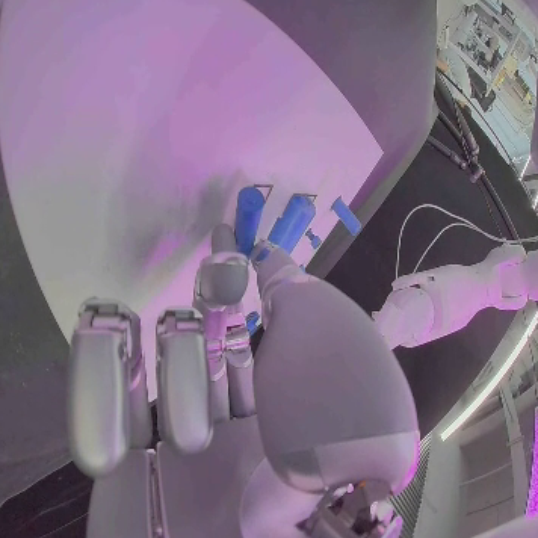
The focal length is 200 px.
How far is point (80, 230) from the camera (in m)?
0.067
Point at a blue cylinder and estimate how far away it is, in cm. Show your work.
Location: (290, 227)
Endpoints: (281, 214), (305, 229)
Span in the image = √((305 − 281)² + (229 − 214)²) = 28 px
Real span ≈ 2.0 cm
Depth = focal length × real span / span in the image = 200 × 2.0 / 28 = 14.3 cm
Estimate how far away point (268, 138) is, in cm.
10.8
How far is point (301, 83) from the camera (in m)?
0.092
